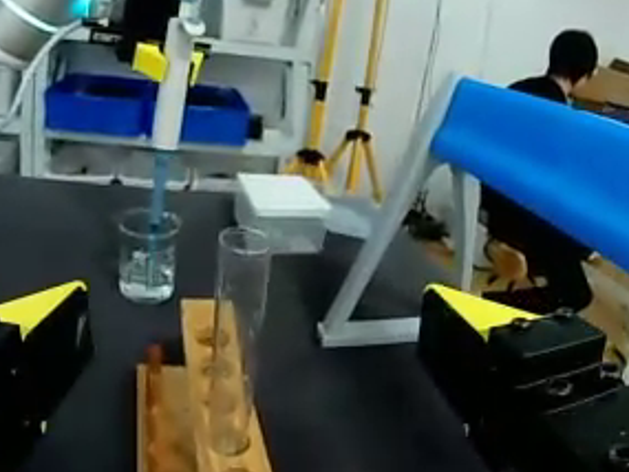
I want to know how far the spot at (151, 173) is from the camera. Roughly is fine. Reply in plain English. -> Seen from the camera, the spot at (151, 173) lies at a depth of 2.1 metres.
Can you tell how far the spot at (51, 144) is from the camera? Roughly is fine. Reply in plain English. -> From the lens, the spot at (51, 144) is about 1.9 metres away.
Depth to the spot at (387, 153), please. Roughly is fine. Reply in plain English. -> The distance from the camera to the spot at (387, 153) is 2.7 metres.
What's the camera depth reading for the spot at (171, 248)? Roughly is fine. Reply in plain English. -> The spot at (171, 248) is at a depth of 0.5 metres.
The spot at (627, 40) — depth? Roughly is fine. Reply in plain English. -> In this image, the depth of the spot at (627, 40) is roughly 3.0 metres.
